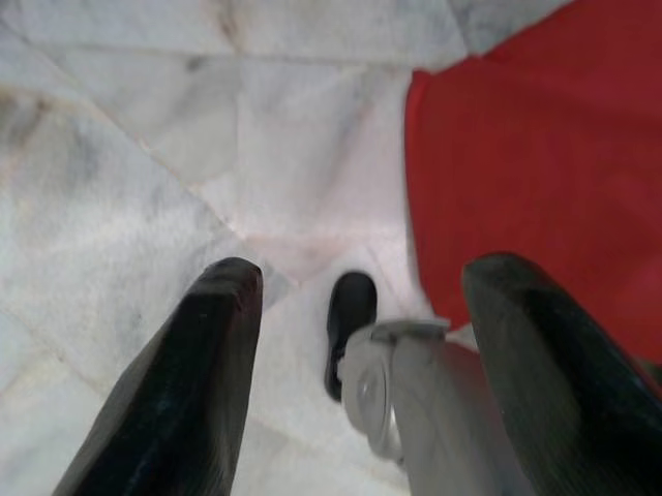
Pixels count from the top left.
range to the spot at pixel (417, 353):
26.2 centimeters
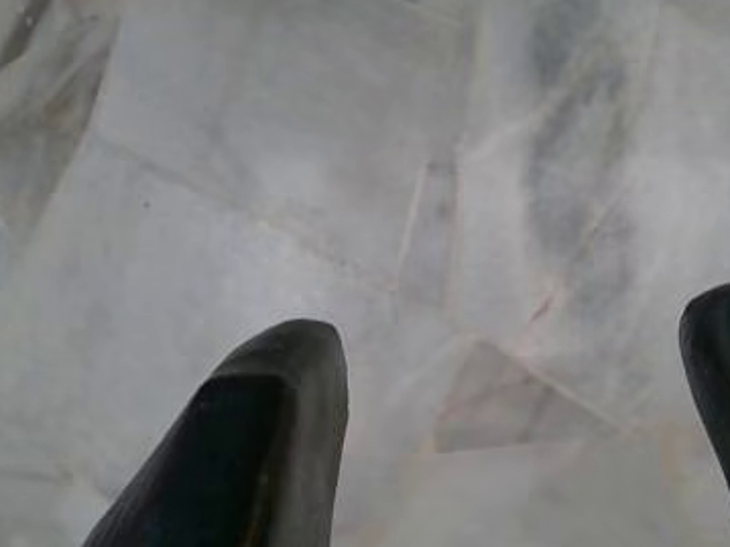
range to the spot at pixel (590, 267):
64.9 centimeters
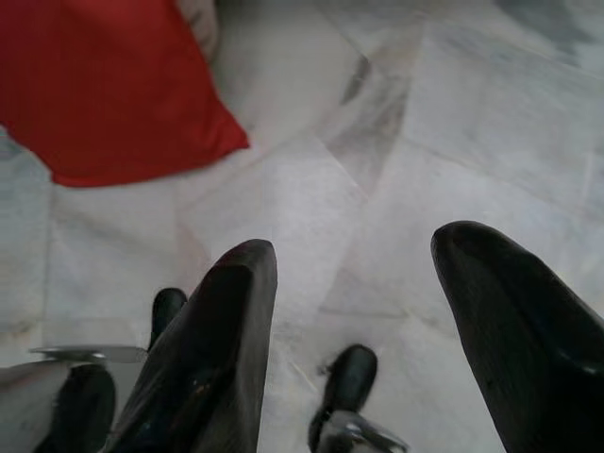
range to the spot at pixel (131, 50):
44.9 centimeters
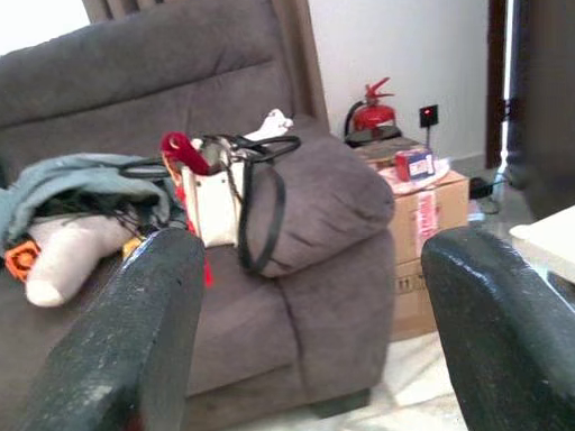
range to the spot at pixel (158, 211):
96.8 centimeters
